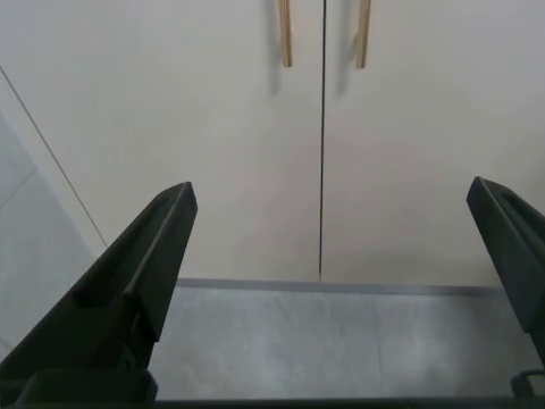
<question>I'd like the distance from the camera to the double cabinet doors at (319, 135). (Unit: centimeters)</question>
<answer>Around 48.1 cm</answer>
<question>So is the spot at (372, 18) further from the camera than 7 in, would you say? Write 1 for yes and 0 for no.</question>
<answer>1</answer>
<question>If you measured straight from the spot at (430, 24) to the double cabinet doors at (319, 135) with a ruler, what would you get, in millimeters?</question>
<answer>Around 179 mm</answer>
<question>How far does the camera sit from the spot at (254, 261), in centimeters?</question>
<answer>Around 67.7 cm</answer>
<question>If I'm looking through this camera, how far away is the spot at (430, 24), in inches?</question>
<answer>Around 14.7 in</answer>
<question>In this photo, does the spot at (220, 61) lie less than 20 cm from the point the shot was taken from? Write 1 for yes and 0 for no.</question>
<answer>0</answer>
